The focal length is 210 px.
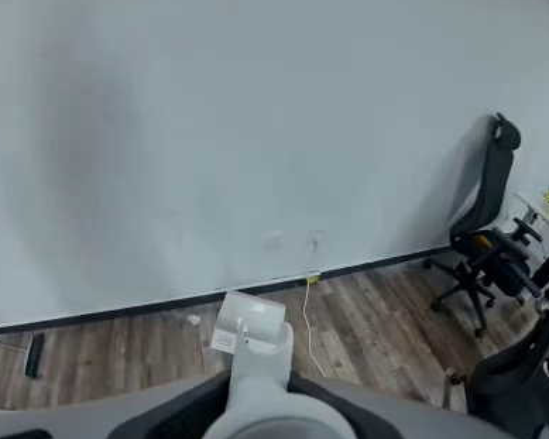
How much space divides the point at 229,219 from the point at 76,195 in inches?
21.89

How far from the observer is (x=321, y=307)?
108.1cm

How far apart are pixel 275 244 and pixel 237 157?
439mm

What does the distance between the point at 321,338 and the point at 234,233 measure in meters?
0.660

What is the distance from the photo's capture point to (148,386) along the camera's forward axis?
0.653 meters

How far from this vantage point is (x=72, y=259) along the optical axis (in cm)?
65.9

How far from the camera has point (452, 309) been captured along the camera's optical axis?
1.114 m

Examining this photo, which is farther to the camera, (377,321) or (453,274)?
(453,274)

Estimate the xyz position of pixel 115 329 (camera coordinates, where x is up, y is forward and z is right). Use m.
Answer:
(-0.541, 0.843, -0.843)

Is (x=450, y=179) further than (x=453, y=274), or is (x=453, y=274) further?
(x=453, y=274)

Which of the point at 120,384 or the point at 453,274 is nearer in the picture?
the point at 120,384

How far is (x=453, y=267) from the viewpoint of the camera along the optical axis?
1445 millimetres

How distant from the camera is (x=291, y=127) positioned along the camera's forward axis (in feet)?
2.304

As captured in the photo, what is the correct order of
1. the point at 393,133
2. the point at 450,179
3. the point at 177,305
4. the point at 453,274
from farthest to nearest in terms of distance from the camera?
the point at 453,274, the point at 450,179, the point at 177,305, the point at 393,133

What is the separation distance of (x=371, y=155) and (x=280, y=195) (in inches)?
16.20

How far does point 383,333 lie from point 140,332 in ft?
4.214

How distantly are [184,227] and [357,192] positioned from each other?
74.7cm

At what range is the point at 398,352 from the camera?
0.882m

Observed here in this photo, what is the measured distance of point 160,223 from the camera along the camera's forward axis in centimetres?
73.7

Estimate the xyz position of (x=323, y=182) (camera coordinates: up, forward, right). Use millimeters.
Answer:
(149, 861, 196)

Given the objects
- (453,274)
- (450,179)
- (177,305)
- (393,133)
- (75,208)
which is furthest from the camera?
(453,274)

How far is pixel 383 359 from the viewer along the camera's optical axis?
0.850 m

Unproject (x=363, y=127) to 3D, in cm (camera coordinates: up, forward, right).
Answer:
(34.8, 77.0, 32.7)
